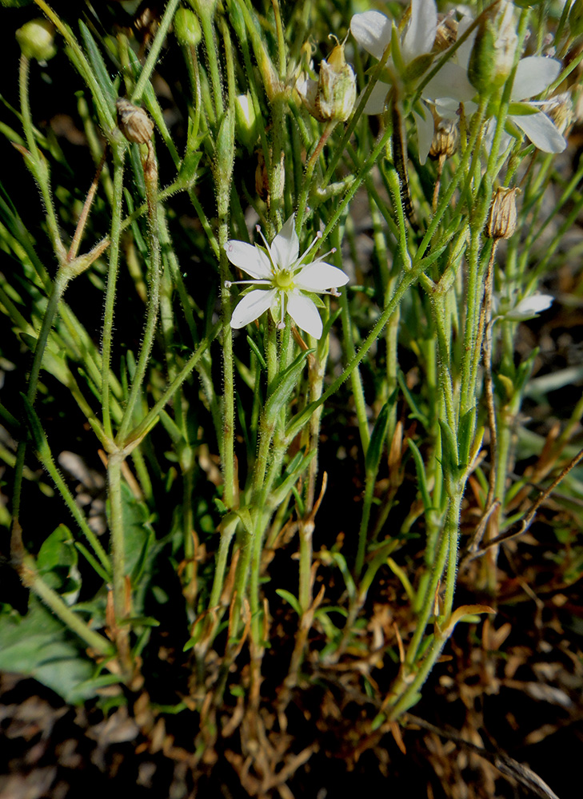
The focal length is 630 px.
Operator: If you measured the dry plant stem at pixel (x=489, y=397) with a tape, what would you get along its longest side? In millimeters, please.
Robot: 31 mm
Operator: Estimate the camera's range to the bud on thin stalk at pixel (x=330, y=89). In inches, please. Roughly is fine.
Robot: 2 in
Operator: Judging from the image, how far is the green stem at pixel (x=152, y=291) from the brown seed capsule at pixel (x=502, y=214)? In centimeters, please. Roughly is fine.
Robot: 3 cm
